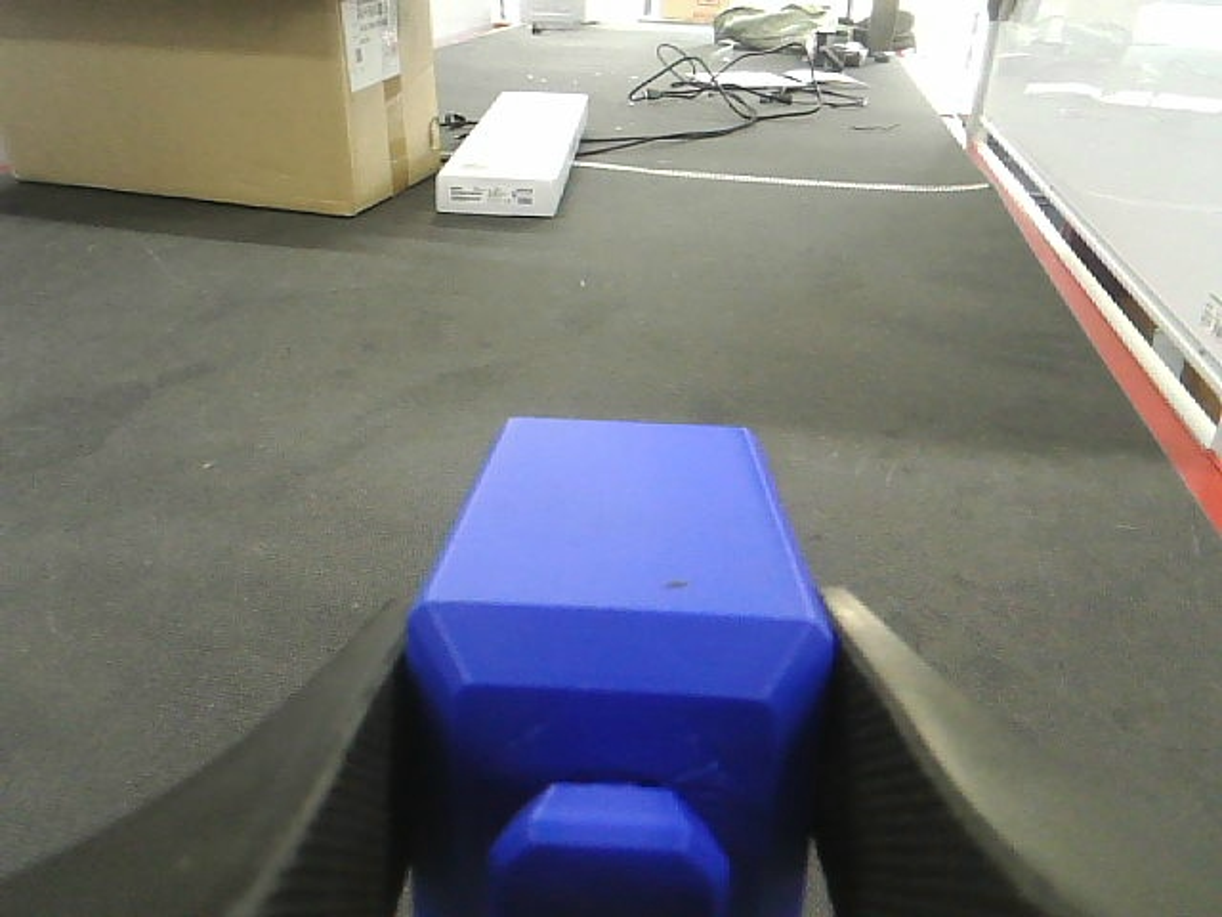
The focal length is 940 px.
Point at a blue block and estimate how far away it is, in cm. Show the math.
Position in the image: (621, 631)
Endpoints: (409, 667), (829, 667)
Apparent size = 829 - 409 = 420 px
Physical size ~ 4.3 cm
Depth = focal length * physical size / apparent size = 940 * 4.3 / 420 = 9.6 cm
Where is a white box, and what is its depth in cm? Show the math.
Position in the image: (510, 167)
Endpoints: (457, 150), (573, 156)
Apparent size = sqrt((573 - 457)**2 + (156 - 150)**2) = 116 px
Physical size ~ 14.5 cm
Depth = focal length * physical size / apparent size = 940 * 14.5 / 116 = 117.5 cm
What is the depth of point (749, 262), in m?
0.978
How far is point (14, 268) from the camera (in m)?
0.893
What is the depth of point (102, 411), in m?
0.646
